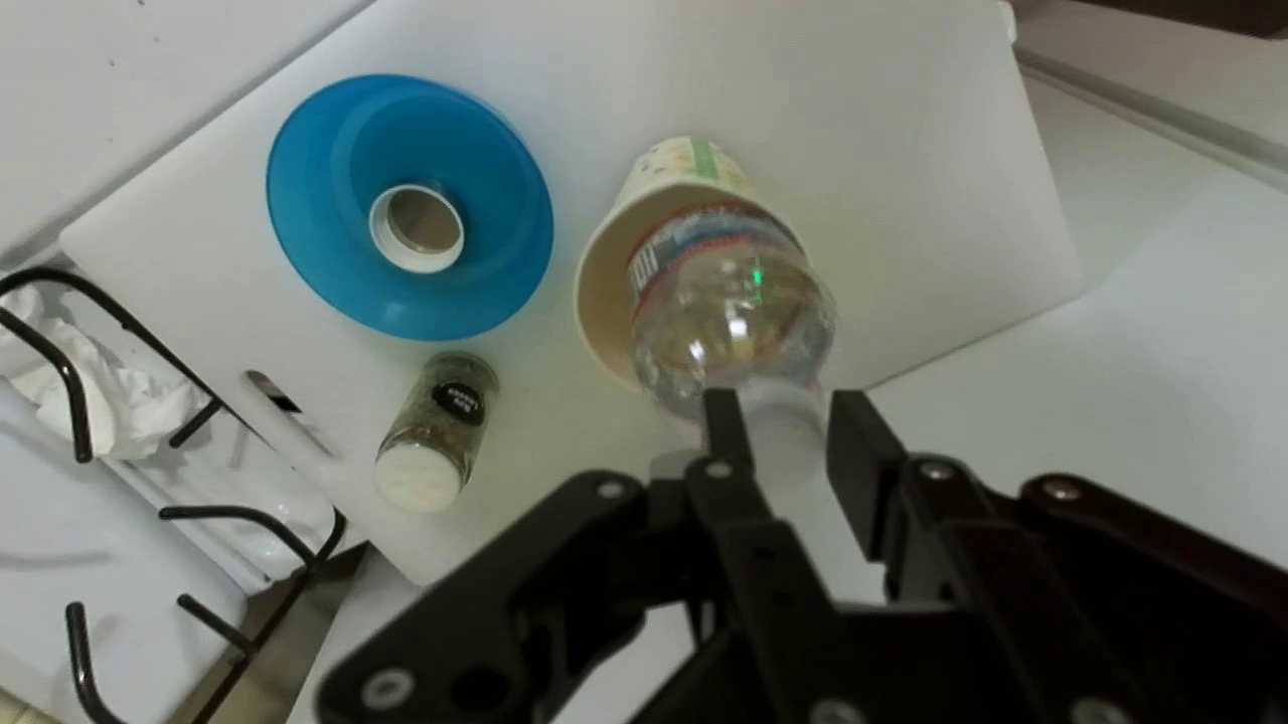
How far would I have to move to get from the bottle located at 734,316 to the spice jar located at 444,401 in a straight line?
8 inches
What's the actual width across the small white cap located at 434,263?
2 inches
which one closer to camera, the bottle located at 734,316 or the blue bowl located at 306,216?
the bottle
